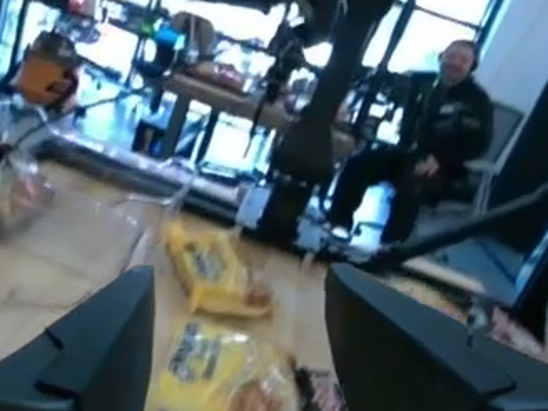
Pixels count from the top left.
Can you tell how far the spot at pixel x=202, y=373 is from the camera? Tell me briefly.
Roughly 39.1 centimetres from the viewpoint.
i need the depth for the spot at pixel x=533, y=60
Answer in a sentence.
Its depth is about 349.0 centimetres.
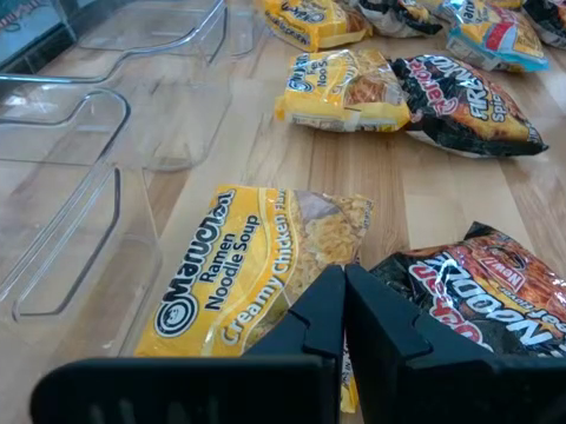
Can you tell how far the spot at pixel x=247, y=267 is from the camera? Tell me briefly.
Roughly 21.2 centimetres from the viewpoint.
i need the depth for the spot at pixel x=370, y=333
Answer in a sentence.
Its depth is about 7.4 centimetres.
